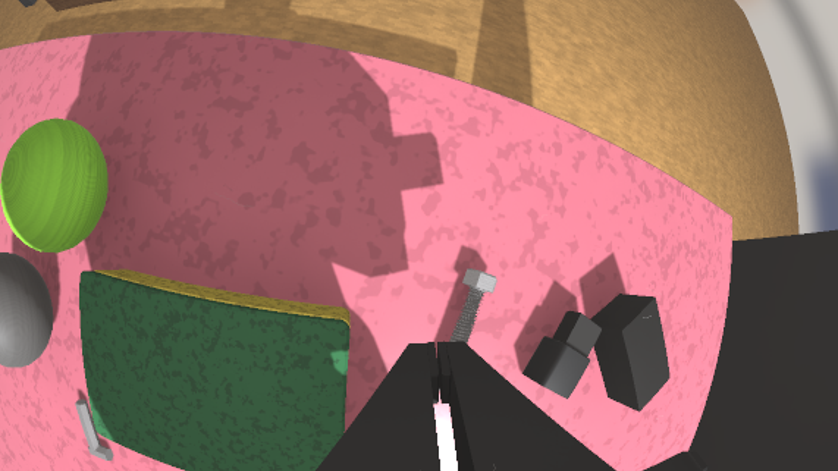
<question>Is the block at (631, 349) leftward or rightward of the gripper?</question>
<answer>right</answer>
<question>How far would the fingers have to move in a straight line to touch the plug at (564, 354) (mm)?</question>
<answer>64 millimeters</answer>
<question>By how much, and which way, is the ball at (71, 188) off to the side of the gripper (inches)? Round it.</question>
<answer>left: 5 inches</answer>
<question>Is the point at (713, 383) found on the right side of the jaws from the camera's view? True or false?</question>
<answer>true</answer>
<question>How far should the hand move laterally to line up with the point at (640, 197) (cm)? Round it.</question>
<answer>right: 13 centimeters</answer>
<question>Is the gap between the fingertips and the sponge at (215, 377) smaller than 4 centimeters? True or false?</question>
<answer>false</answer>
